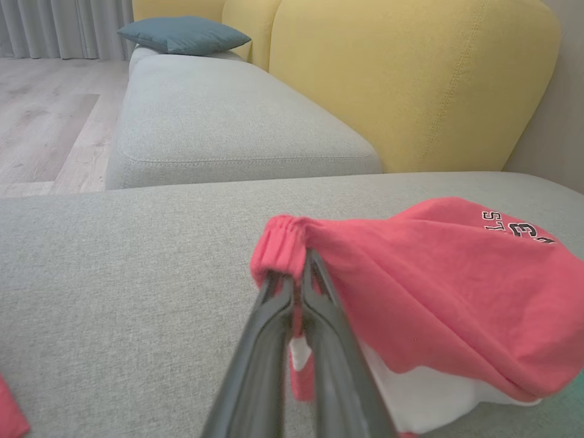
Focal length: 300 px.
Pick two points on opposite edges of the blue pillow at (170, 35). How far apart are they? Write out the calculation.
Physical size: about 60.8 cm
Edge pixels: (121, 35), (246, 35)
Size in the image = 246 - 121 = 125 px
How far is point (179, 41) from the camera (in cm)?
129.0
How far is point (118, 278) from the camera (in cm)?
22.1
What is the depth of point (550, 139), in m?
0.666
